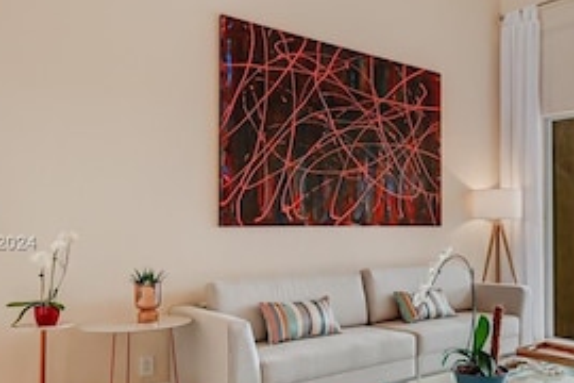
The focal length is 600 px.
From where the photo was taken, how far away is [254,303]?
14.0ft

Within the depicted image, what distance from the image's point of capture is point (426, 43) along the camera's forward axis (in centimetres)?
577

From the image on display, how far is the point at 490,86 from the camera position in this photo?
621cm

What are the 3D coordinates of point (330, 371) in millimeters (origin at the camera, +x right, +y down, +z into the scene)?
(295, 1174, 3859)

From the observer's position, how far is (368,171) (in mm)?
5292

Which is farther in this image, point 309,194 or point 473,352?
point 309,194

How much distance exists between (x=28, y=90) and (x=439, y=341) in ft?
10.2

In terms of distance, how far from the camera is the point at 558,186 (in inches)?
228

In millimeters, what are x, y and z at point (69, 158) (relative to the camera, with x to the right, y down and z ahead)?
(-1263, -179, 4189)

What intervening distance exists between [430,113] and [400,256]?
143cm

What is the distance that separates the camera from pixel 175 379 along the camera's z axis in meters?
4.15

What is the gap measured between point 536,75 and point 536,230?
161 centimetres

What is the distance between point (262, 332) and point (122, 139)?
1.56 metres

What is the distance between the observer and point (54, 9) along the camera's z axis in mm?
4226

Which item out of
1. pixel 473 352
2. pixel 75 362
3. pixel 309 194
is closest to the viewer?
pixel 473 352

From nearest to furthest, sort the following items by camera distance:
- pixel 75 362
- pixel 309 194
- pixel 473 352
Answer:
pixel 473 352
pixel 75 362
pixel 309 194

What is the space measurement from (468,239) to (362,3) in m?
2.49

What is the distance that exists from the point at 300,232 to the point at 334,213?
349mm

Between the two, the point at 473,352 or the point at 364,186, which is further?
the point at 364,186

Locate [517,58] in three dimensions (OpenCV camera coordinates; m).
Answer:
(2.42, -1.41, 6.01)

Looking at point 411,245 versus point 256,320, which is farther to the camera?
point 411,245

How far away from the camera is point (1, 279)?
12.9 ft

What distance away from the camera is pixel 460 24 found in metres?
6.02
